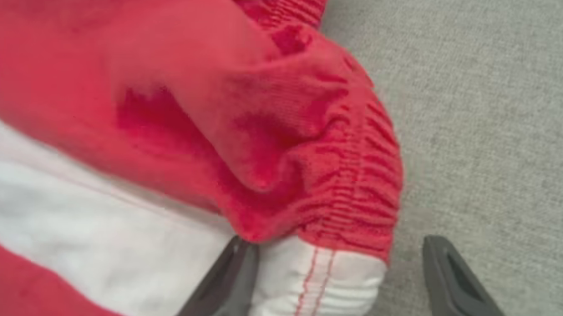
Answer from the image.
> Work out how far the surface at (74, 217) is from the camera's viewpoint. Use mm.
approx. 113 millimeters
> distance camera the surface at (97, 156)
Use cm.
approx. 11.8 centimeters
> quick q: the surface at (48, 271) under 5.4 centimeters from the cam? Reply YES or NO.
NO
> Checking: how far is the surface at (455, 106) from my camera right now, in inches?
approx. 5.6 inches
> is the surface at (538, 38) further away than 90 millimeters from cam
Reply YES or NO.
YES
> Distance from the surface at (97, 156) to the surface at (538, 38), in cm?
approx. 17.3 centimeters
